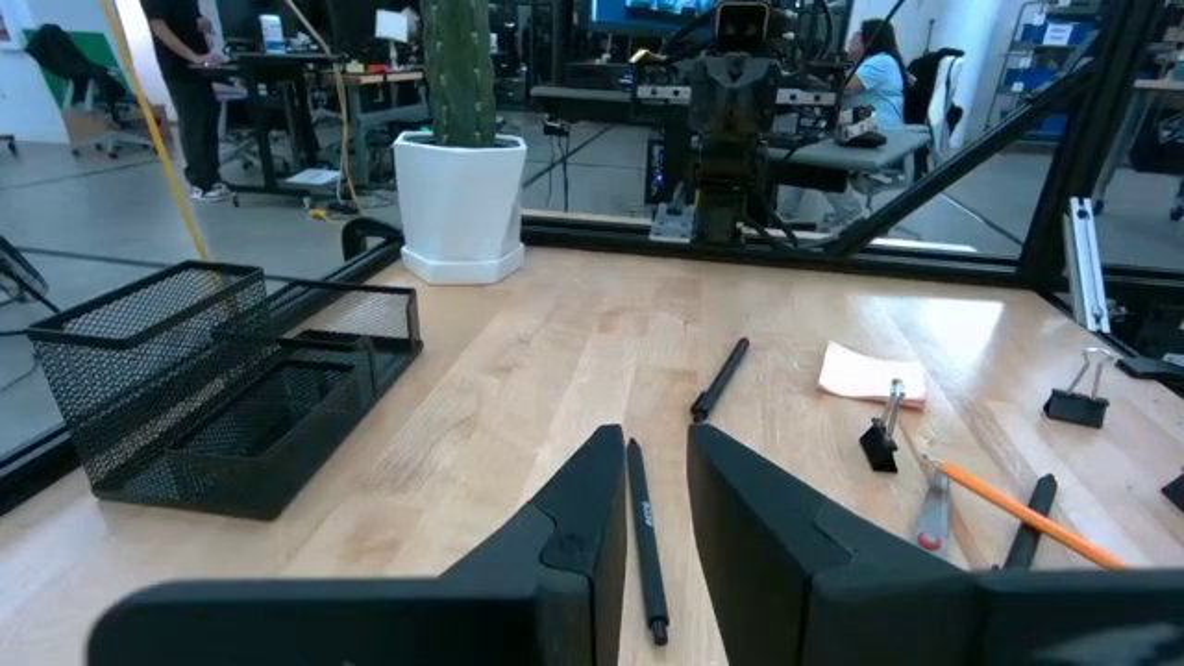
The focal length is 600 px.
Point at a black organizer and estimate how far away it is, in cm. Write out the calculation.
Location: (215, 382)
Endpoints: (203, 510), (235, 267)
Span in pixels = sqrt((235 - 203)^2 + (510 - 267)^2) = 245 px
Actual span ≈ 14.3 cm
Depth = focal length * actual span / span in pixels = 600 * 14.3 / 245 = 35.0 cm
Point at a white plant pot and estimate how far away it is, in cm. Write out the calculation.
Location: (457, 182)
Endpoints: (460, 148), (460, 283)
Span in pixels = 283 - 148 = 135 px
Actual span ≈ 13.5 cm
Depth = focal length * actual span / span in pixels = 600 * 13.5 / 135 = 60.0 cm
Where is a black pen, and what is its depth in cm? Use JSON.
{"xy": [642, 509], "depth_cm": 32.1}
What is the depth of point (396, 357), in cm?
46.7
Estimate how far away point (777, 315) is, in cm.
58.4
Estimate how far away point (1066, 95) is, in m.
0.593
